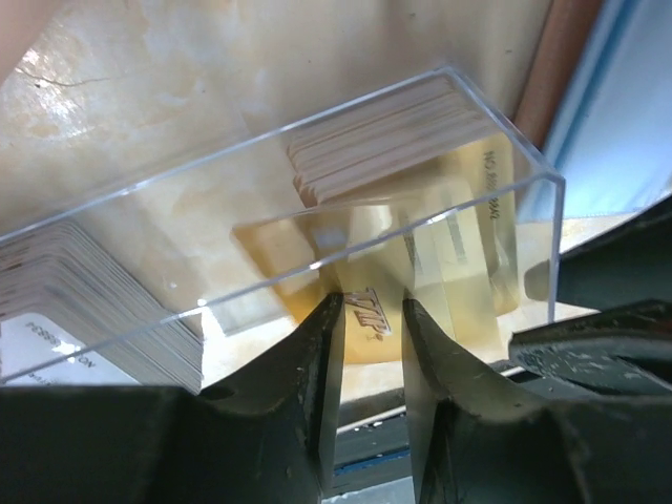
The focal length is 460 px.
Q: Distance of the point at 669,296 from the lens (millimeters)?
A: 130 mm
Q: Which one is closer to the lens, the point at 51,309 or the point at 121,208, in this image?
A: The point at 51,309
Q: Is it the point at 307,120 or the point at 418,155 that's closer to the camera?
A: The point at 418,155
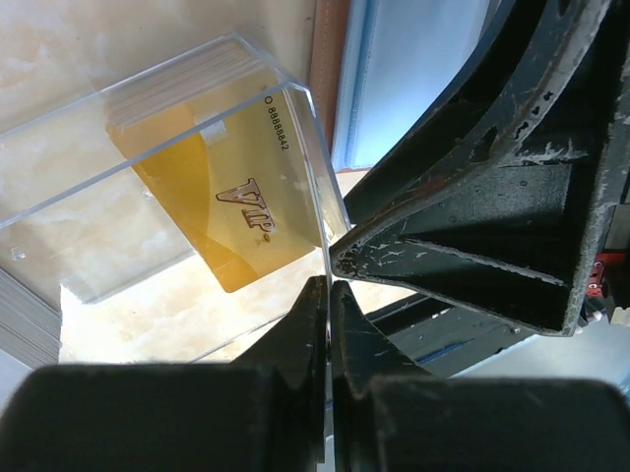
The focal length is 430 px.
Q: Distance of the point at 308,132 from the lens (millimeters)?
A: 150 mm
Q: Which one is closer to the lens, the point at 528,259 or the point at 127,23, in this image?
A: The point at 528,259
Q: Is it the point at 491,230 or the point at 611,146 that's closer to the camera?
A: The point at 611,146
